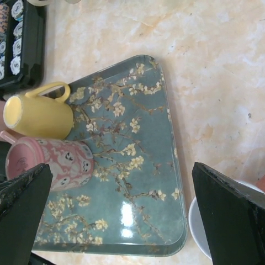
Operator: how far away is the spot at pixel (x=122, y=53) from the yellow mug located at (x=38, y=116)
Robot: 7.2 inches
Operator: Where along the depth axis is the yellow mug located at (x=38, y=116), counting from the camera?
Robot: 15.7 inches
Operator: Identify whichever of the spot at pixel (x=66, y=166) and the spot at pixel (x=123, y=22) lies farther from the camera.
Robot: The spot at pixel (x=123, y=22)
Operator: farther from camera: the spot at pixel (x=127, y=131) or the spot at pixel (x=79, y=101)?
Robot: The spot at pixel (x=79, y=101)
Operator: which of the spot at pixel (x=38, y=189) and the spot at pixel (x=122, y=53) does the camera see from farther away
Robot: The spot at pixel (x=122, y=53)
